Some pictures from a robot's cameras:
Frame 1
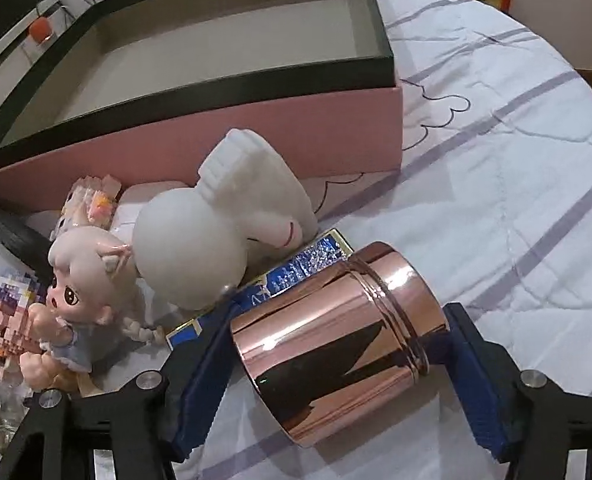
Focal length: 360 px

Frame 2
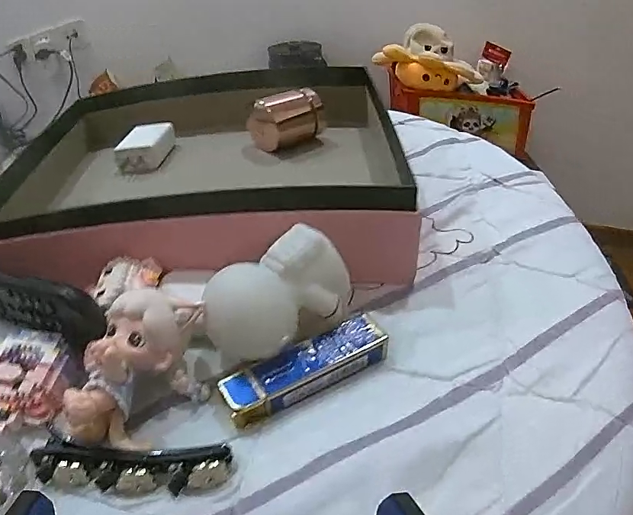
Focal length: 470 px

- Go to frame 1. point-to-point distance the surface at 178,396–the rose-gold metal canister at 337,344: 43 millimeters.
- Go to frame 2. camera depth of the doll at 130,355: 183 millimeters.
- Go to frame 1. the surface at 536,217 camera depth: 132 millimeters.
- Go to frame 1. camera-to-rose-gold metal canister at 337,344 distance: 92 millimeters.
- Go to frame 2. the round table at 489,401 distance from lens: 198 millimeters.
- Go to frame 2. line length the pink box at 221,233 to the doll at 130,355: 85 millimeters.
